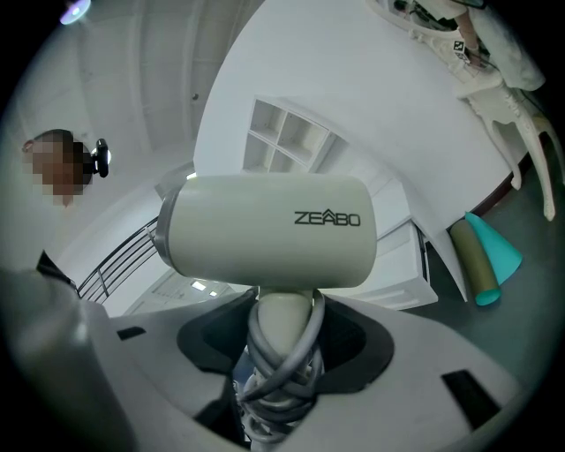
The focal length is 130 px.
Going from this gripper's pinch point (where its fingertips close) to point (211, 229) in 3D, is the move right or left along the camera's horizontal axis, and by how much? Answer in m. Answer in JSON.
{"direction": "left", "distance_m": 0.039}

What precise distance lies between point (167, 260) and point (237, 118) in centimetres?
175.3

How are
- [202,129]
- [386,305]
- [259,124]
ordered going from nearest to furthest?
[386,305]
[259,124]
[202,129]

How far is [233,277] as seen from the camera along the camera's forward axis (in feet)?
0.28

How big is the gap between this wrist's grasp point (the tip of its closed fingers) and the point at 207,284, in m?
4.73

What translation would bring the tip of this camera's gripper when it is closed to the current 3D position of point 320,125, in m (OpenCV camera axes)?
(0.225, -0.663, 0.579)

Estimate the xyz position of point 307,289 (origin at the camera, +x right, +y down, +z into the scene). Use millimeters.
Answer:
(18, 48, 95)

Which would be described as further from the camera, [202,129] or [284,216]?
[202,129]

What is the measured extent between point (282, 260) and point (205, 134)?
2562 millimetres

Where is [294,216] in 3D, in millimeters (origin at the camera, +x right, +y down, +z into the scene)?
(6, -5, 79)

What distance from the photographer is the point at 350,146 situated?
0.83m

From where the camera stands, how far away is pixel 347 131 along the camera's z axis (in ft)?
2.55

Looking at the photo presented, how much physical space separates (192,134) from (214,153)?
9.435 ft

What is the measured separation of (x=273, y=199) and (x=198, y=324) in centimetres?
8.1

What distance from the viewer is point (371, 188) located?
917mm

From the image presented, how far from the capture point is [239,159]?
1575 mm

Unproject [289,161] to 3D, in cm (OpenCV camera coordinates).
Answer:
(4.8, -62.2, 122.2)

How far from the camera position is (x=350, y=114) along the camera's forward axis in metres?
0.70

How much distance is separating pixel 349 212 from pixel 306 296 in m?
0.07

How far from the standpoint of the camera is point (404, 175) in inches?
27.47

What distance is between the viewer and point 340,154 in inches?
36.17

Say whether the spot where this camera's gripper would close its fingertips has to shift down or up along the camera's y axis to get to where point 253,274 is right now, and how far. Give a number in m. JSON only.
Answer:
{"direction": "up", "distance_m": 0.020}

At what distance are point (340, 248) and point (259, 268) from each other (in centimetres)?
5.2

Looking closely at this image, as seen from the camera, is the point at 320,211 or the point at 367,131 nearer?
the point at 320,211

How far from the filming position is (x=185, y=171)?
13.108ft

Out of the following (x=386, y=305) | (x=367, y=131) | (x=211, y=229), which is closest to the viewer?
(x=211, y=229)
